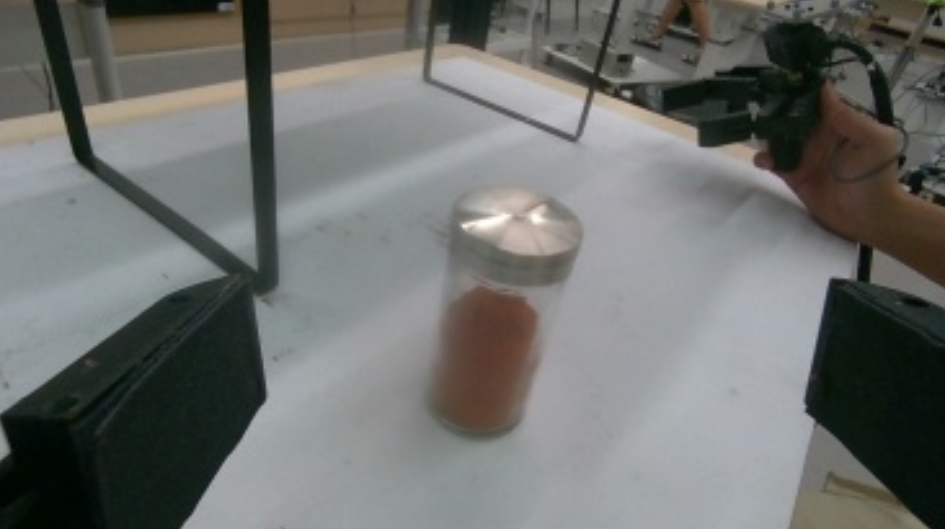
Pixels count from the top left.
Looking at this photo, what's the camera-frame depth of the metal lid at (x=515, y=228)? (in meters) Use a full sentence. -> Looking through the camera, the metal lid at (x=515, y=228) is about 0.200 m away.
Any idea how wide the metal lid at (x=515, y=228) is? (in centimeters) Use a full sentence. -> The estimated width of the metal lid at (x=515, y=228) is 4.6 cm.
